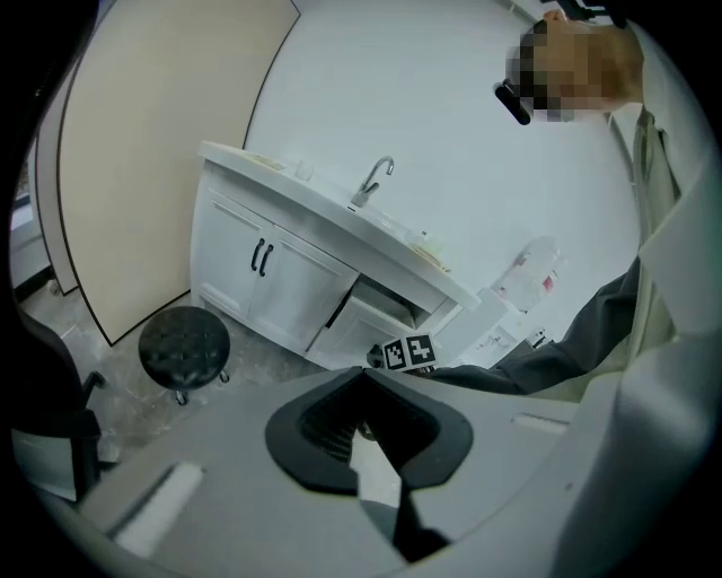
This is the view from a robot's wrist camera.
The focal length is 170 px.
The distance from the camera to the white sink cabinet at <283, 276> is 536mm.
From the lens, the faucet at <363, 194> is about 722mm away.
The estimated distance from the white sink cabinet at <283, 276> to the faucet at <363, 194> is 505mm.
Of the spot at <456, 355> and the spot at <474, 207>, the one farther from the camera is the spot at <456, 355>.
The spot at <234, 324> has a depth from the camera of 783mm.
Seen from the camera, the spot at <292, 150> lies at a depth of 717mm.
